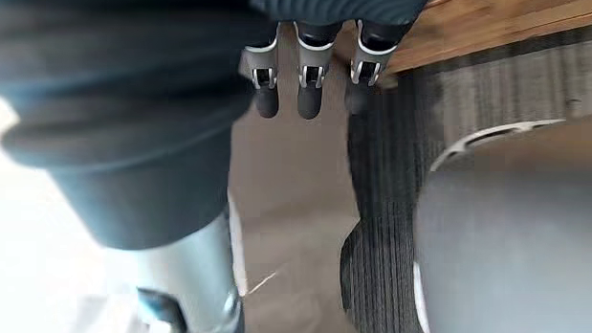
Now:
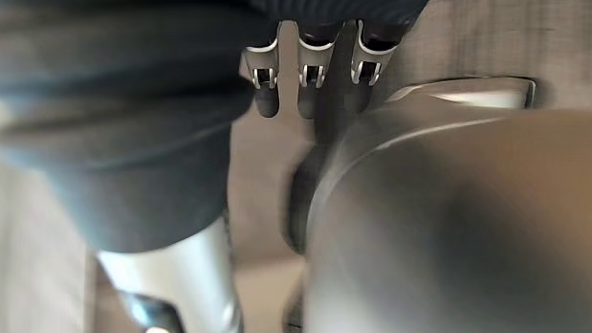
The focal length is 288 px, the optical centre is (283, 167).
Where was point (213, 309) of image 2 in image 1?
moved
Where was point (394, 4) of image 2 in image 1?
on the gripper
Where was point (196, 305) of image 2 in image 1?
moved
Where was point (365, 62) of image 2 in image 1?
on the gripper
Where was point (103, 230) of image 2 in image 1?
on the gripper
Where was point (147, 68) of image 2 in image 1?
on the gripper
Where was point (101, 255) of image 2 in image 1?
on the gripper
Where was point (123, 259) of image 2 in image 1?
on the gripper
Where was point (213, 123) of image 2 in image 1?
on the gripper
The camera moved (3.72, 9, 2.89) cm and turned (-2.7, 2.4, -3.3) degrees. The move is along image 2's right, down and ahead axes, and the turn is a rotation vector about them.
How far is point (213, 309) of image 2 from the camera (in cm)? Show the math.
Match in image 1: it moved, so can't triangulate
Depth by eye ≈ 8.6 cm
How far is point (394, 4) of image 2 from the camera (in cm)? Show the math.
Match in image 1: it moves with the camera, so can't triangulate
Depth by eye ≈ 7.1 cm
